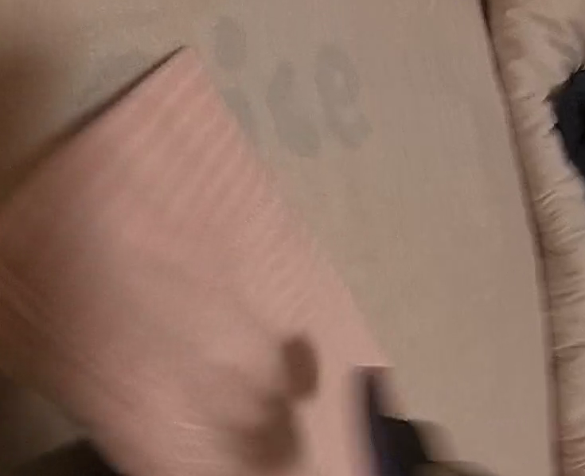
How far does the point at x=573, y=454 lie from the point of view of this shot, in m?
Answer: Roughly 0.429 meters from the viewpoint.
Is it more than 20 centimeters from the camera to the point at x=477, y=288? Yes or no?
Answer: yes
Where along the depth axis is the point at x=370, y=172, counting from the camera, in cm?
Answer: Looks like 21.5 centimeters.
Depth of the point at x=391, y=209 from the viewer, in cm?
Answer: Depth: 22.4 centimeters.
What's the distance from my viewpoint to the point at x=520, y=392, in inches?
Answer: Estimated at 13.7 inches.
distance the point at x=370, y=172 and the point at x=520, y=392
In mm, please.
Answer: Looks like 247 millimeters.
